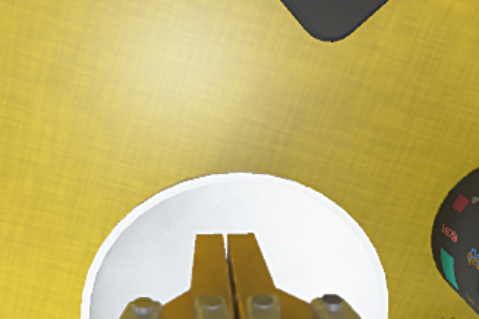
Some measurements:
Identify whether the bowl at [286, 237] is left or right of the gripper in the image. right
After going 0.04 m forward, am I still short of the bowl? (Y/N) Y
does the spot at [468, 275] fall within 0.14 m of gripper tips
(Y/N) Y
